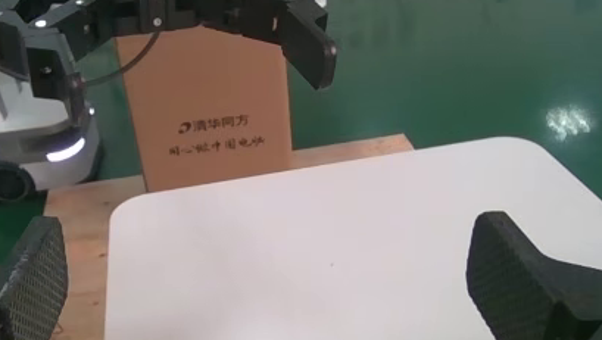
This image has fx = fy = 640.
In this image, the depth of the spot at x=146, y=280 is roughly 64.8 centimeters.
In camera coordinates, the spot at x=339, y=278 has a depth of 66.4 centimeters.
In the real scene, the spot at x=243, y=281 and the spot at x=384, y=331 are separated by 15.0 centimeters, point to point.
